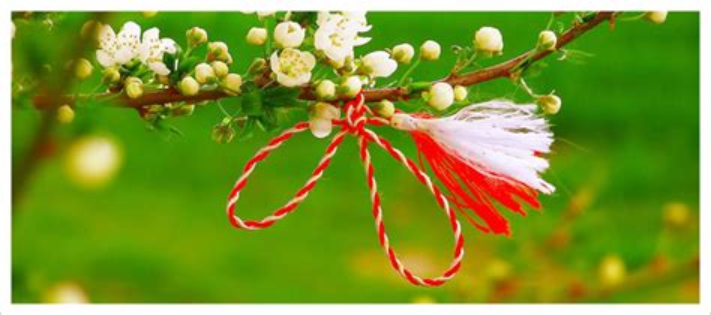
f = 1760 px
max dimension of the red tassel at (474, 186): 5.2 centimeters
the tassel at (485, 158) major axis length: 6.4 centimeters
